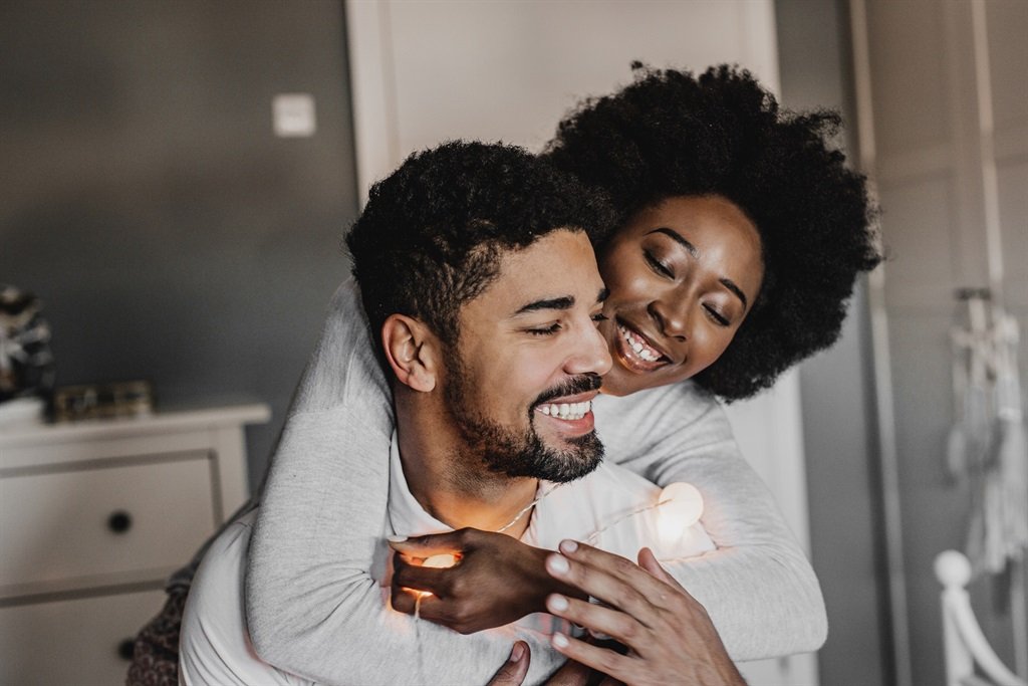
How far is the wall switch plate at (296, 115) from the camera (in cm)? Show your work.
Edge pixels: (271, 115), (316, 115)
Physical span ~ 13.0 cm
Span in the image = 316 - 271 = 45 px
Focal length ~ 970 px
Distance = focal length * physical span / span in the image = 970 * 13.0 / 45 = 280.2 cm
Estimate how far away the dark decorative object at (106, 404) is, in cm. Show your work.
Edge pixels: (47, 406), (152, 397)
Physical span ~ 26.8 cm
Span in the image = sqrt((152 - 47)**2 + (406 - 397)**2) = 105 px
Distance = focal length * physical span / span in the image = 970 * 26.8 / 105 = 247.6 cm
